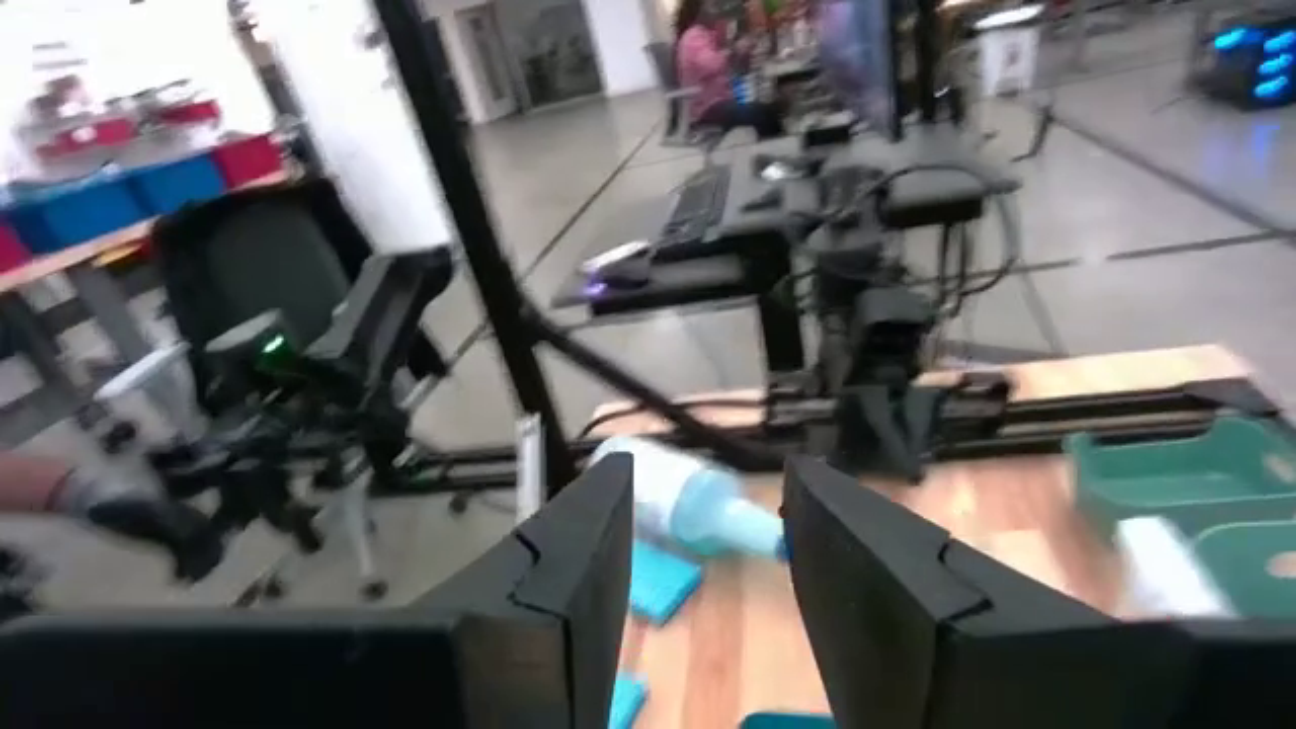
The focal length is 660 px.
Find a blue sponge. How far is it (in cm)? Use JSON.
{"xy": [663, 576], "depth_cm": 62.7}
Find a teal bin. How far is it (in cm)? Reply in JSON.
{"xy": [1211, 478], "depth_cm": 58.4}
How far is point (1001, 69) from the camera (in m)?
5.003
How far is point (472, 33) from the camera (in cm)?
604.0
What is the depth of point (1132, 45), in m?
5.154
